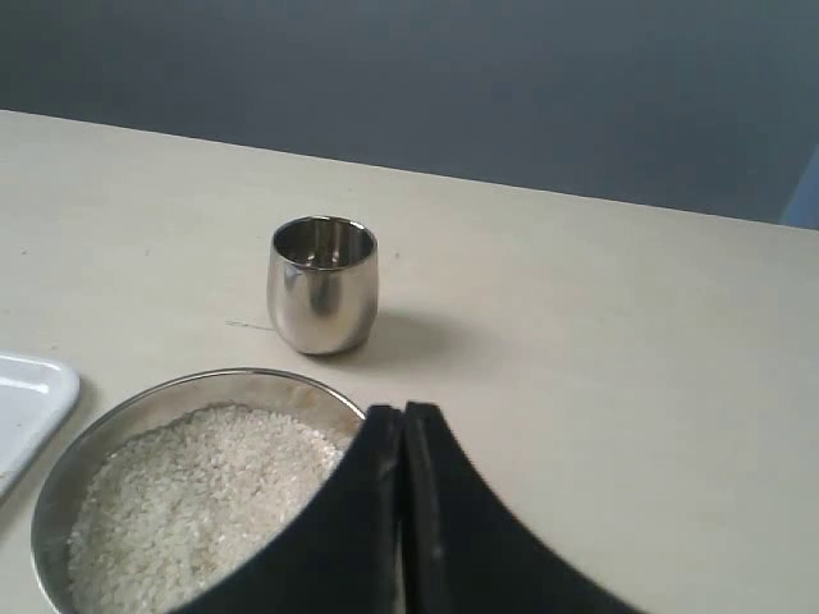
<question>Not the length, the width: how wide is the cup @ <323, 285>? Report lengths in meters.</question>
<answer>Around 0.069 meters, I'd say.</answer>
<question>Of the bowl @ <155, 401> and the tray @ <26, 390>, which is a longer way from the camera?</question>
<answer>The tray sits farther back.</answer>
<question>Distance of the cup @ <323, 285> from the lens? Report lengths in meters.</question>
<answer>0.378 meters from the camera.</answer>
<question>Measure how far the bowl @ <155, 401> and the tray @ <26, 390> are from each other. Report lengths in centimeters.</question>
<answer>That's roughly 12.9 centimeters.</answer>
